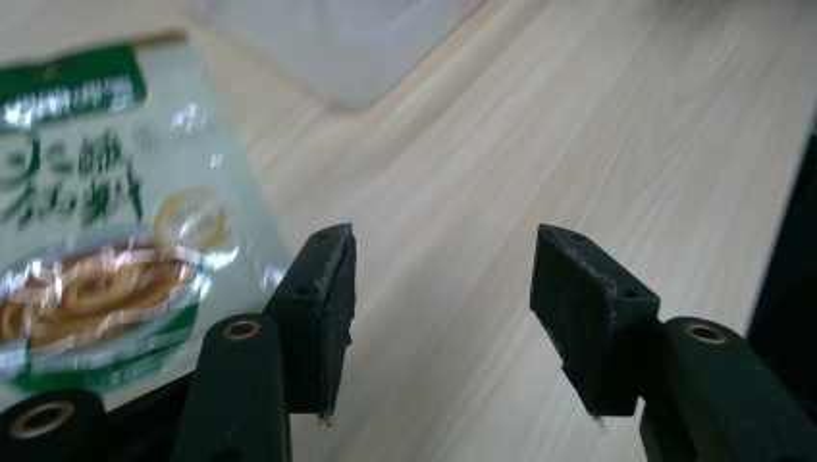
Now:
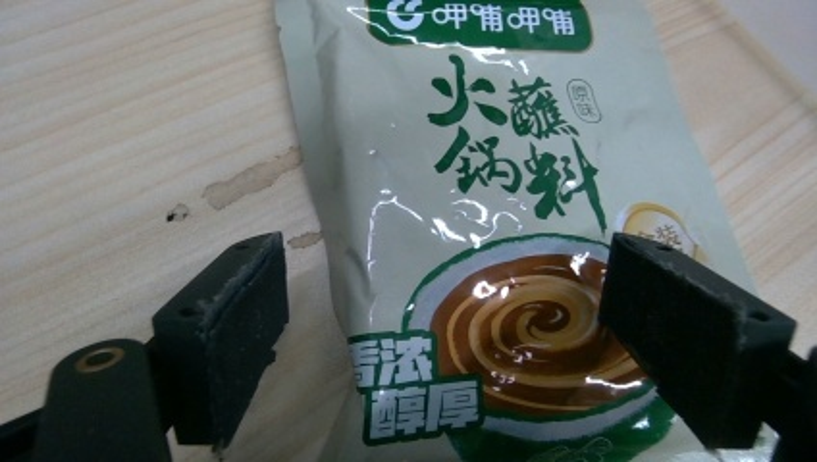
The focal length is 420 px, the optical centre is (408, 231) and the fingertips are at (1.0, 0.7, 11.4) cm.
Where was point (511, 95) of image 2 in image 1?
[81, 149]
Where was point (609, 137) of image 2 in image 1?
[162, 154]
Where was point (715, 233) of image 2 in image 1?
[245, 198]
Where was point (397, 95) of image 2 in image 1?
out of view
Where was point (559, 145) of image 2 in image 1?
[116, 170]
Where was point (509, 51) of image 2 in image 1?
[81, 118]
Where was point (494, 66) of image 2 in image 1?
[68, 132]
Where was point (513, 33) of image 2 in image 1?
[79, 104]
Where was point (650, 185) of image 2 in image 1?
[192, 179]
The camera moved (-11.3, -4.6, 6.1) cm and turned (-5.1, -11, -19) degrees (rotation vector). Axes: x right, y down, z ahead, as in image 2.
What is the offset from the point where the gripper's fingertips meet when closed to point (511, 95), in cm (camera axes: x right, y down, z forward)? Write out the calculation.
Match in image 1: (81, 149)
Lens distortion: small
Without the rotation = (81, 149) rotated by (5.1, 11, 19) degrees = (231, 39)
Disparity in x = 231 - 511 = -280 px
Pixels from centre = 231 - 408 = -177 px
Depth = (focal length · move right - pixels from centre · move ahead) / disparity = (420 · (-11.3) - (-177) · 6.1) / (-280) = (-4746 - (-1079.7)) / (-280) = -3666.3 / (-280) = 13.1 cm
Right of the camera = (x - centre x) · depth / focal length = (511 - 408) · 13.1 / 420 = 3.2 cm
Down from the camera = (y - centre y) · depth / focal length = (95 - 231) · 13.1 / 420 = -4.2 cm
From the fingertips = (right, down, depth) - fingertips = (3.2, -4.2, 13.1) - (1.0, 0.7, 11.4) = (2.2, -4.9, 1.7) cm
Between the fingers? no
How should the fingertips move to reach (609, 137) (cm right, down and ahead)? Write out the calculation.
Match in image 1: (162, 154)
Lens distortion: small
Without the rotation = (162, 154) rotated by (5.1, 11, 19) degrees = (295, 63)
Disparity in x = 295 - 609 = -314 px
Pixels from centre = 295 - 408 = -113 px
Depth = (focal length · move right - pixels from centre · move ahead) / disparity = (420 · (-11.3) - (-113) · 6.1) / (-314) = (-4746 - (-689.3)) / (-314) = -4056.7 / (-314) = 12.9 cm
Right of the camera = (x - centre x) · depth / focal length = (609 - 408) · 12.9 / 420 = 6.2 cm
Down from the camera = (y - centre y) · depth / focal length = (137 - 231) · 12.9 / 420 = -2.9 cm
From the fingertips = (right, down, depth) - fingertips = (6.2, -2.9, 12.9) - (1.0, 0.7, 11.4) = (5.2, -3.6, 1.5) cm
Between the fingers? no
